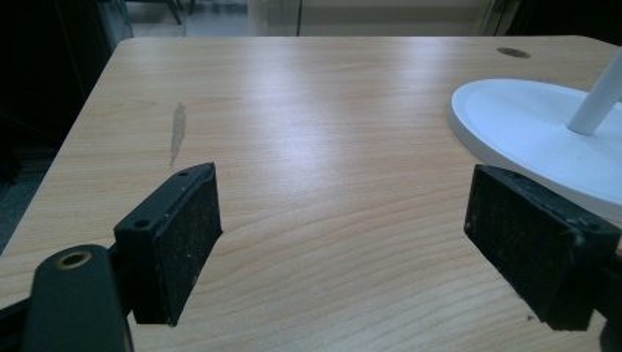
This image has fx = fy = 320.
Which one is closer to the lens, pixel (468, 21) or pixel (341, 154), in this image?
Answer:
pixel (341, 154)
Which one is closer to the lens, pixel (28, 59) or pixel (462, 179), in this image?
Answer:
pixel (462, 179)
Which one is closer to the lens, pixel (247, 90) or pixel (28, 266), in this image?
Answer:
pixel (28, 266)
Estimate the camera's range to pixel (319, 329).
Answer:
130 mm
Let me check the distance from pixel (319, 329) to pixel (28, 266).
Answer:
132 mm
